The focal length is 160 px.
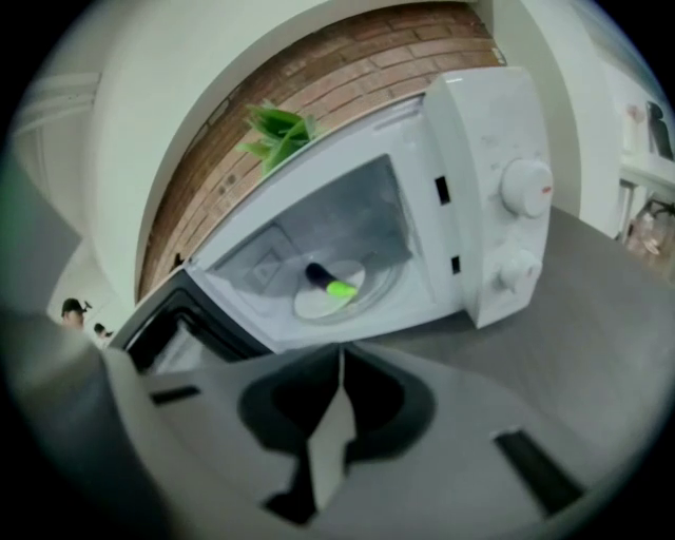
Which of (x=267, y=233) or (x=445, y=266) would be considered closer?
(x=445, y=266)

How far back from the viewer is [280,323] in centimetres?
29.4

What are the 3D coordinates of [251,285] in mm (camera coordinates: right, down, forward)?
(-187, 37, 305)

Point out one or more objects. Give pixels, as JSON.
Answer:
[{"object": "microwave", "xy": [476, 158]}]

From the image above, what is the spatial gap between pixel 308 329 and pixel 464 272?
24.2cm

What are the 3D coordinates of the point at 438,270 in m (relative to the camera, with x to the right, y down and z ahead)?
(0.102, 0.003, 0.152)

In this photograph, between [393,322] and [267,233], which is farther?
[267,233]

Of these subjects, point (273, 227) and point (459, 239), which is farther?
point (273, 227)

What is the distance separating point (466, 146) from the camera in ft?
0.220

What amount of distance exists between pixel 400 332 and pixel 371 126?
0.824 ft

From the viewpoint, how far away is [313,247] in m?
0.464

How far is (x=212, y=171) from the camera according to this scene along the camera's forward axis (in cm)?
45.3

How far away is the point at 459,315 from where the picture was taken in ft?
0.631

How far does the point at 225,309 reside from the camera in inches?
8.76

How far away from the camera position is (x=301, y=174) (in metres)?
0.115

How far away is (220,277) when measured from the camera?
0.223 metres

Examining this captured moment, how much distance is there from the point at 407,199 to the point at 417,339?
0.614 feet

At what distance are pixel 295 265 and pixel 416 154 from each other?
40.3 centimetres
